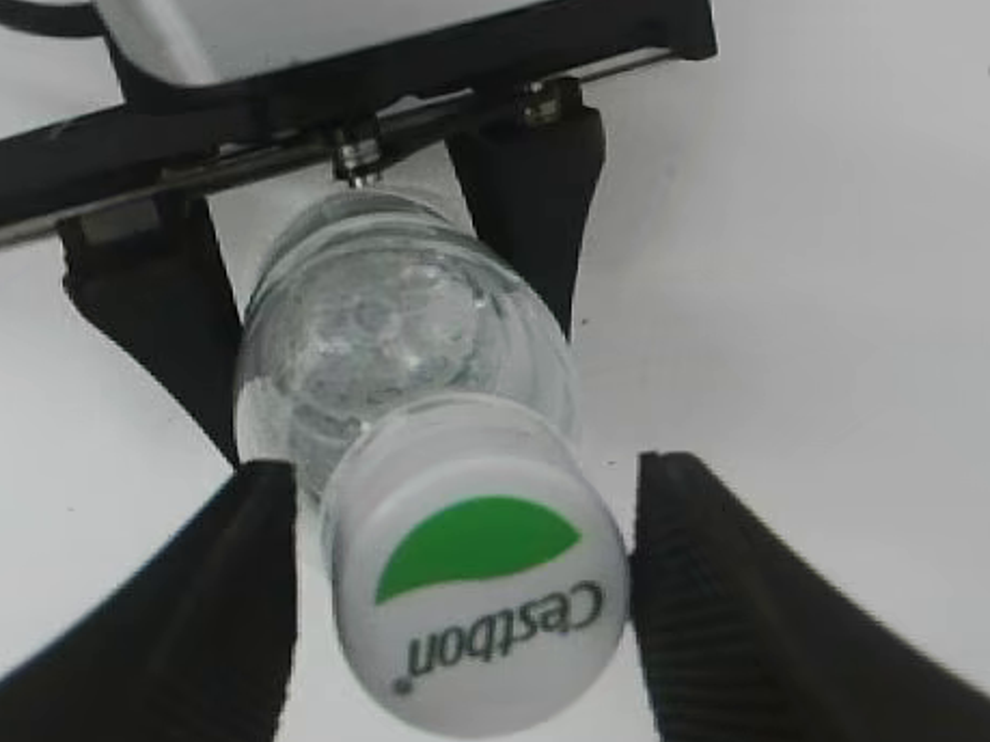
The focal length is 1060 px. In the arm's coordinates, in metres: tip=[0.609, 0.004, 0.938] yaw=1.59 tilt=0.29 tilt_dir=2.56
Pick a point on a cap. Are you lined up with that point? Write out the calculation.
Cap: at (473, 574)
Where the gripper would land: (473, 538)
Offset right in the picture ≈ -0.004 m
Offset up in the picture ≈ 0.003 m
Picture right, in the arm's axes = (cos(yaw), sin(yaw)) = (cos(1.59), sin(1.59)) = (-0.019, 1.000)
Picture up, in the arm's axes = (-sin(yaw), cos(yaw)) = (-1.000, -0.019)
Move = offset right × picture right + offset up × picture up = -0.004 × (-0.019, 1.000) + 0.003 × (-1.000, -0.019) = (-0.003, -0.004) m
Target = tip + move = (0.609, 0.004) + (-0.003, -0.004) = (0.606, 0.000) m
Length of the move = √((-0.003)² + (-0.004)²) = 0.005 m
Lined up (within 0.02 m)? 0.005 < 0.02, so yes
